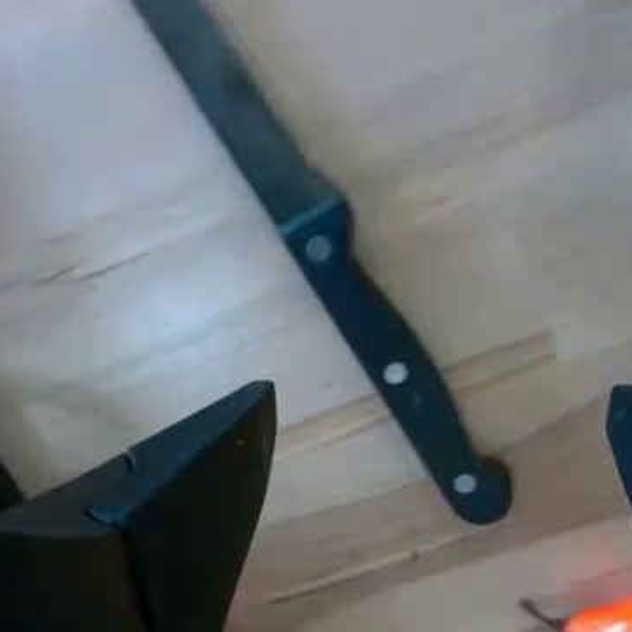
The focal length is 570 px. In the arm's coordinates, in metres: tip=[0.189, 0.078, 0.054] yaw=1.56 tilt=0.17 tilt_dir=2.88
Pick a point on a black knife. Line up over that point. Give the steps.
Black knife: pixel (388, 359)
Where the gripper would land: (420, 355)
Error right in the image ~ -0.009 m
Error up in the image ~ -0.001 m
Image right, in the arm's axes = (cos(yaw), sin(yaw)) = (cos(1.56), sin(1.56)) = (0.011, 1.000)
Image up, in the arm's axes = (-sin(yaw), cos(yaw)) = (-1.000, 0.011)
Move = error right * image right + error up * image up = -0.009 * (0.011, 1.000) + (-0.001) * (-1.000, 0.011) = (0.001, -0.009) m
New position = tip + move = (0.189, 0.078) + (0.001, -0.009) = (0.190, 0.069) m
Length of the move = sqrt(0.001**2 + (-0.009)**2) = 0.009 m
Already lined up (within 0.02 m)? 0.009 < 0.02, so yes
